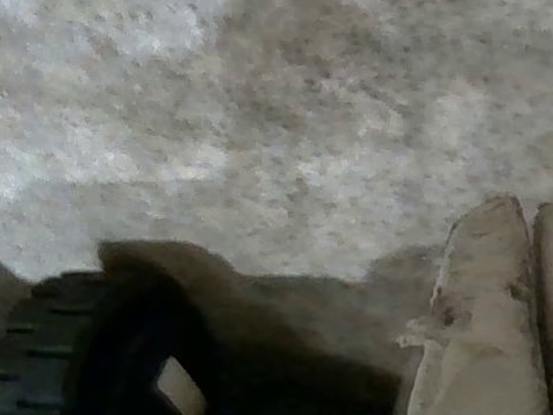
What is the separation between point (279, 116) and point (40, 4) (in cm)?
11.3

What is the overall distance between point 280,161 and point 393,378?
7.28 inches

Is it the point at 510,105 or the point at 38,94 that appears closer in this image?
the point at 510,105

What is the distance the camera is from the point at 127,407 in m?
0.425

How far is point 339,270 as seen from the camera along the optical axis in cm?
42.6

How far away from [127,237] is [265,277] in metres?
0.083

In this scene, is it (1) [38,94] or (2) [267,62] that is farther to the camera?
(1) [38,94]

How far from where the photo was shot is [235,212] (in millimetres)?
423

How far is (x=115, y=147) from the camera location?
41.8 centimetres

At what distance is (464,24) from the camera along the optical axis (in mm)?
298

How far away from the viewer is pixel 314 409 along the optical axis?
491 millimetres

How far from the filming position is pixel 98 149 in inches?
16.70

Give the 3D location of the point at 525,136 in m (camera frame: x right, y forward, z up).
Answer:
(0.110, 0.322, 0.032)

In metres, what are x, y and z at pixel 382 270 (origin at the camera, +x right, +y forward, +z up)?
(0.059, 0.414, -0.035)

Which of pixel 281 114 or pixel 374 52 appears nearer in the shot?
pixel 374 52

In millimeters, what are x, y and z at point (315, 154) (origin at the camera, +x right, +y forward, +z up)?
(20, 373, 26)

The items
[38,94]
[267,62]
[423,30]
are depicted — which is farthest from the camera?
[38,94]

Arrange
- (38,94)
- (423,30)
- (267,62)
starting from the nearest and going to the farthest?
(423,30) → (267,62) → (38,94)

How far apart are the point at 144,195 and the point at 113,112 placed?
56 mm

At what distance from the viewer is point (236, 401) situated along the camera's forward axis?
1.742 feet

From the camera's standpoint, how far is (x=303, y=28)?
327 millimetres

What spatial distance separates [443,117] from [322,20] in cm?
6.6

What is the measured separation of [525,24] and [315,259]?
19.0cm
